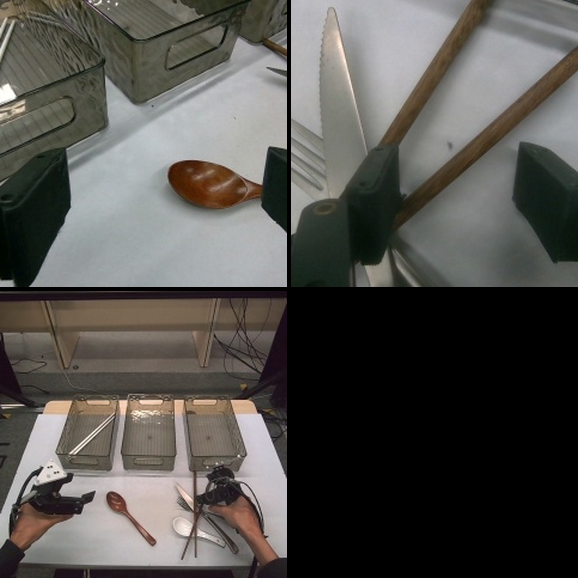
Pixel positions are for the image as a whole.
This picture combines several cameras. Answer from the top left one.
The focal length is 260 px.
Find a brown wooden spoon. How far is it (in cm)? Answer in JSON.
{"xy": [209, 183], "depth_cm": 20.6}
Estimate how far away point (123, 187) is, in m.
0.22
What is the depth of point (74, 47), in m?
0.24
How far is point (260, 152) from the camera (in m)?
0.25
